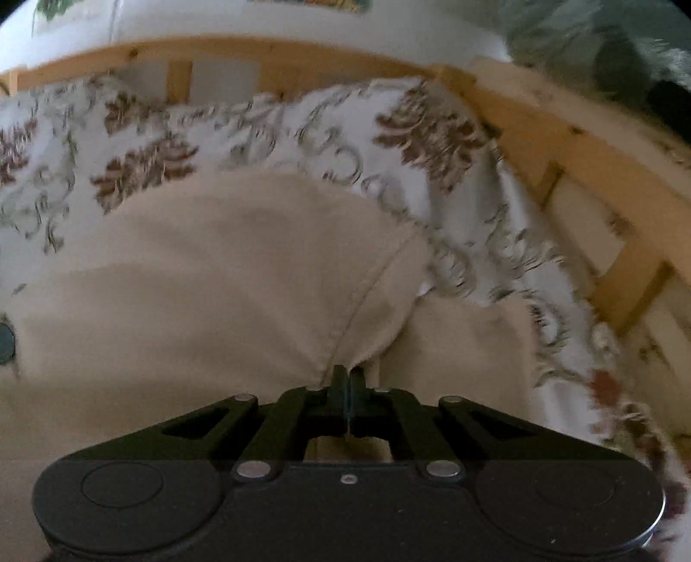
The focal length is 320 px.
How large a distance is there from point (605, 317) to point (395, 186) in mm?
256

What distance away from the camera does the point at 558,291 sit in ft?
0.751

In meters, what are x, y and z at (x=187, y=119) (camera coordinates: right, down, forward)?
(-0.275, -0.301, 0.434)

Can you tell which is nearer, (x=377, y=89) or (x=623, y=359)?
(x=623, y=359)

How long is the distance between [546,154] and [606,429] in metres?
0.325

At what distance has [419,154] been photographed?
35.6 cm

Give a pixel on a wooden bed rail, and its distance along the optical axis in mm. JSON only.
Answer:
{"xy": [562, 143], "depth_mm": 283}

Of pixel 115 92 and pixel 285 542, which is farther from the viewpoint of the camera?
pixel 115 92

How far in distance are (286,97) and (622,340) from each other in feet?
2.028

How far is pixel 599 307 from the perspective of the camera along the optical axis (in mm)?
242

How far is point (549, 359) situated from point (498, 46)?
2.316ft

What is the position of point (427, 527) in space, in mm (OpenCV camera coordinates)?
(12, 36, 40)

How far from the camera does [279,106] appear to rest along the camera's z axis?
43.3cm

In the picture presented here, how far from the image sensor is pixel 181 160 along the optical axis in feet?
1.117

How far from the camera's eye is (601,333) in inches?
7.33

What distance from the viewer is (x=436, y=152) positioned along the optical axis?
0.364 m

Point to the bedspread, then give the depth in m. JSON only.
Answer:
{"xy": [432, 143], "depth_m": 0.368}

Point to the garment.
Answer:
(215,281)

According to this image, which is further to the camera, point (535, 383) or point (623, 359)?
point (623, 359)

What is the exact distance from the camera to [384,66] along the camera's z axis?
487 mm
